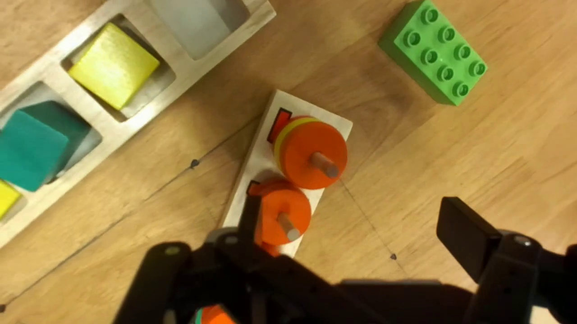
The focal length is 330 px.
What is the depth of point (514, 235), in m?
0.119
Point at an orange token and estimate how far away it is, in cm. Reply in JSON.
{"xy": [313, 141], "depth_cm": 17.0}
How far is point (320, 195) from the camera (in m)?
0.214
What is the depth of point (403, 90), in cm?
22.2
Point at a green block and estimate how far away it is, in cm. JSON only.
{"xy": [421, 42], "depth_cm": 19.4}
